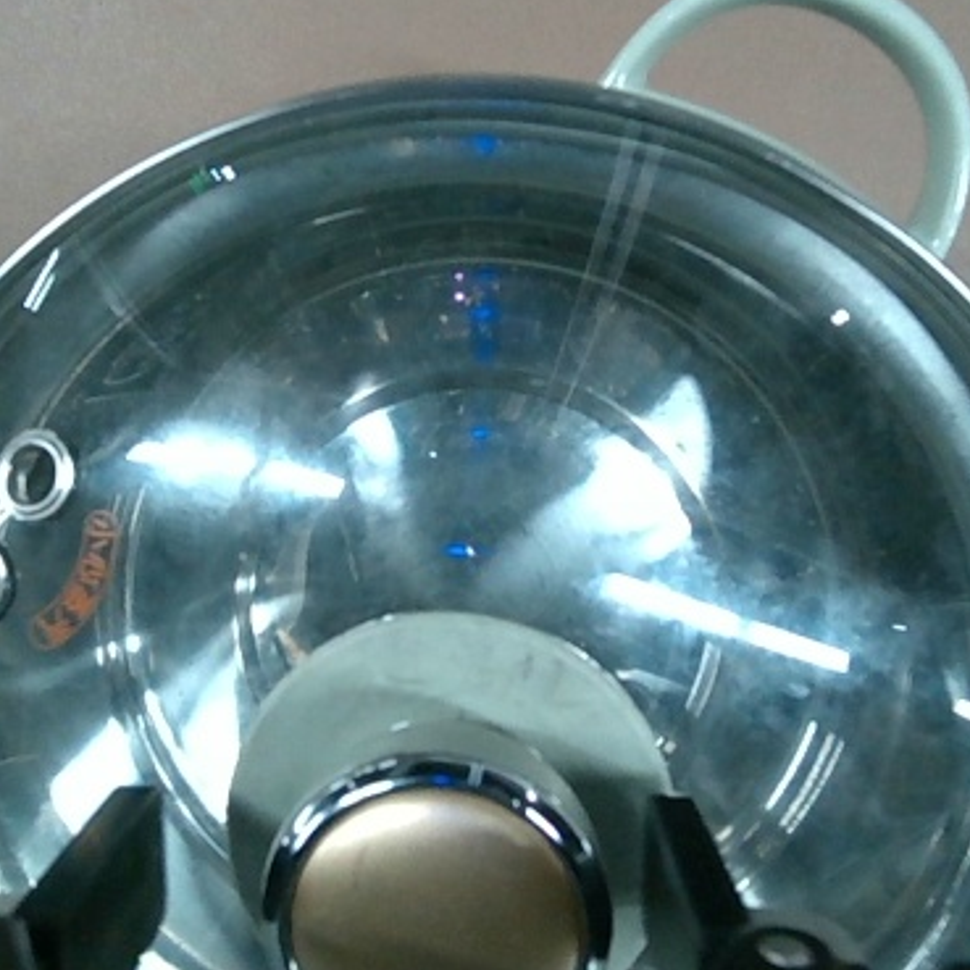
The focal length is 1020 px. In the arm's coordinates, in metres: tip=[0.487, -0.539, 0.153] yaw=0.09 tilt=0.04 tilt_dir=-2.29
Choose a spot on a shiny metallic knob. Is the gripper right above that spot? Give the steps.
Shiny metallic knob: at (440, 942)
Spot straight below the gripper: (404, 864)
Offset right in the image ≈ 0.008 m
Offset up in the image ≈ 0.006 m (as if seen from straight overhead; perspective puts the point's pixel below the landing spot)
Image right, in the arm's axes = (cos(yaw), sin(yaw)) = (cos(0.09), sin(0.09)) = (0.996, 0.090)
Image up, in the arm's axes = (-sin(yaw), cos(yaw)) = (-0.090, 0.996)
Move = offset right × image right + offset up × image up = 0.008 × (0.996, 0.090) + 0.006 × (-0.090, 0.996) = (0.007, 0.007) m
Goal = tip + move = (0.487, -0.539) + (0.007, 0.007) = (0.494, -0.532) m
Distance to move = √(0.007² + 0.007²) = 0.010 m
Lined up (within 0.02 m)? 0.010 < 0.02, so yes
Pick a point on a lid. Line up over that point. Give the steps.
Lid: at (876, 632)
Spot straight below the gripper: (404, 864)
Offset right in the image ≈ 0.090 m
Offset up in the image ≈ 0.026 m
Image right, in the arm's axes = (cos(yaw), sin(yaw)) = (cos(0.09), sin(0.09)) = (0.996, 0.090)
Image up, in the arm's axes = (-sin(yaw), cos(yaw)) = (-0.090, 0.996)
Move = offset right × image right + offset up × image up = 0.090 × (0.996, 0.090) + 0.026 × (-0.090, 0.996) = (0.087, 0.034) m
Goal = tip + move = (0.487, -0.539) + (0.087, 0.034) = (0.574, -0.505) m
Distance to move = √(0.087² + 0.034²) = 0.093 m
Lined up before the move (within 0.02 m)? 0.093 ≥ 0.02, so no
